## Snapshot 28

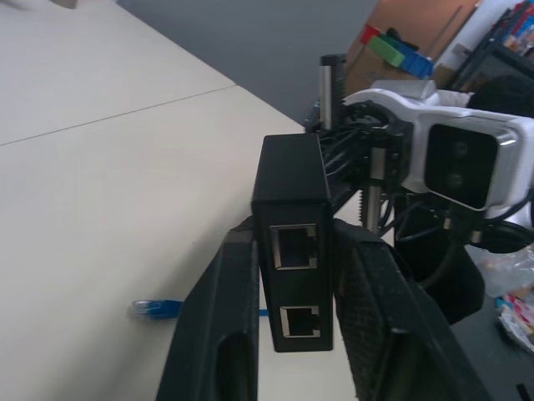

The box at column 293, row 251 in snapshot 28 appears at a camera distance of 9cm.
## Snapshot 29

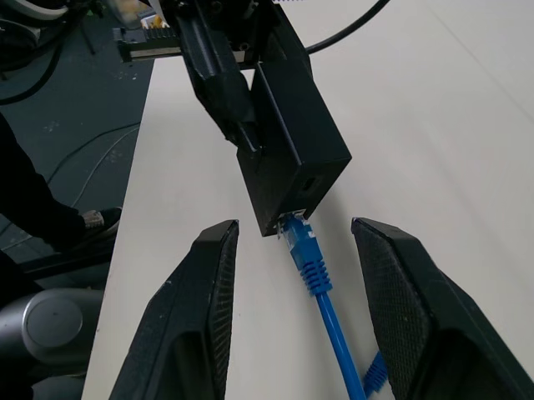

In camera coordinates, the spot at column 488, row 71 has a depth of 35cm.
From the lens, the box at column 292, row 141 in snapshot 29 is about 10cm away.
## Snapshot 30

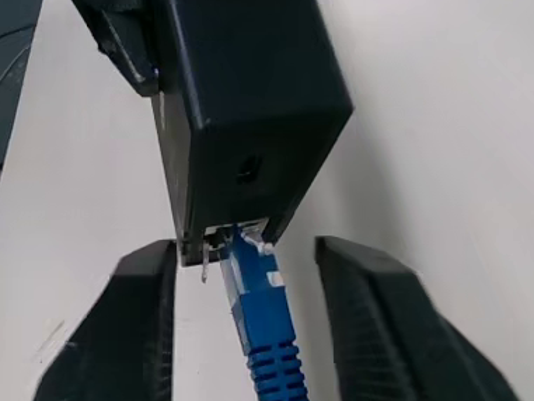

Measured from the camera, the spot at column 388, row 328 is 7cm away.
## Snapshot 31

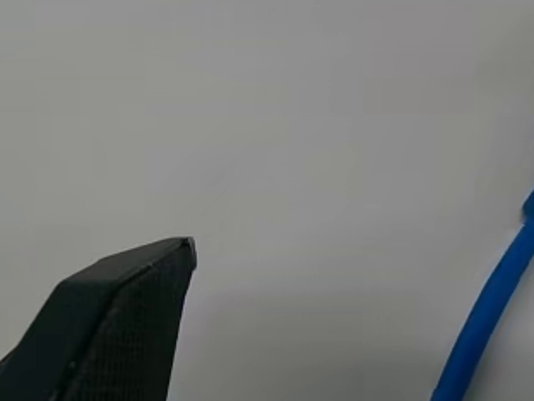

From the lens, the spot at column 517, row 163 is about 14cm away.
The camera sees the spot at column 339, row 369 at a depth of 12cm.
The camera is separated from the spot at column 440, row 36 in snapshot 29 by 40cm.
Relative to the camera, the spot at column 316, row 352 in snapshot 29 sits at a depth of 21cm.
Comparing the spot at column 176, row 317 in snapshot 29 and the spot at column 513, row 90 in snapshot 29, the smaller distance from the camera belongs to the spot at column 176, row 317 in snapshot 29.
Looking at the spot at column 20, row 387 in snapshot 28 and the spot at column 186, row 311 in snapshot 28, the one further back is the spot at column 20, row 387 in snapshot 28.
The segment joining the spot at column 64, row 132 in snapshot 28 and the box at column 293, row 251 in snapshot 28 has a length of 30cm.
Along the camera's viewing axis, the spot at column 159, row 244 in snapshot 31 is 10cm out.
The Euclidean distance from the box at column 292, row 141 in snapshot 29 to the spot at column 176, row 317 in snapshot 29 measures 6cm.
